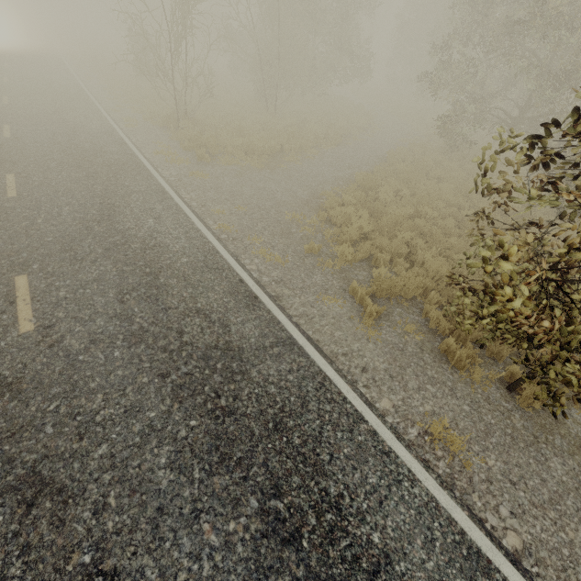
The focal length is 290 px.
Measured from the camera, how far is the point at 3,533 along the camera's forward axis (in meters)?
2.78

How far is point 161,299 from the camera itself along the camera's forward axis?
210 inches

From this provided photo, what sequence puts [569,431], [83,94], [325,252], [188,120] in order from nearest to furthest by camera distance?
[569,431], [325,252], [188,120], [83,94]

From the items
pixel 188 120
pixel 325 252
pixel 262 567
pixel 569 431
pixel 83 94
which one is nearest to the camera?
pixel 262 567

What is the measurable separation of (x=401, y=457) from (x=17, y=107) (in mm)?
18863

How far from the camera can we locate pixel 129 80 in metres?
20.1

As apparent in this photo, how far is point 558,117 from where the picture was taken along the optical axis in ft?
41.0

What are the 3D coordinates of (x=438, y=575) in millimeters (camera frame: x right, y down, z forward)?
(1515, 2912, 2993)

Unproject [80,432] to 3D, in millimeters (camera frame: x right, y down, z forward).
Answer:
(-2500, 1694, 3509)

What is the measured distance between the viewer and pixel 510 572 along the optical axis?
312 cm

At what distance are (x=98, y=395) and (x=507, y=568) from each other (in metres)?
5.16

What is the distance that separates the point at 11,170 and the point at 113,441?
30.0 feet

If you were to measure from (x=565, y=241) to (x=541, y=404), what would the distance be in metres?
4.01

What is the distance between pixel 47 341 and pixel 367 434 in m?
4.83

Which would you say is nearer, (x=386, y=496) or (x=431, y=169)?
(x=386, y=496)

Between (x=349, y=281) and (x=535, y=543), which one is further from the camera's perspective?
(x=349, y=281)

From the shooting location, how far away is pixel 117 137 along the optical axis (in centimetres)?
1186

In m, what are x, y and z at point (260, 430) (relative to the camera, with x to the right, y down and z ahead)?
(-0.39, 1.82, 3.83)

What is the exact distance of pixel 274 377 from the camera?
4468mm

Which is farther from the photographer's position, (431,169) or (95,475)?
(431,169)

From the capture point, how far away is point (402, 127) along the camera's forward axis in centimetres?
2291

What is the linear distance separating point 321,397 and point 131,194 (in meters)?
7.63

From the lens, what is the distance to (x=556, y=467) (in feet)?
13.7
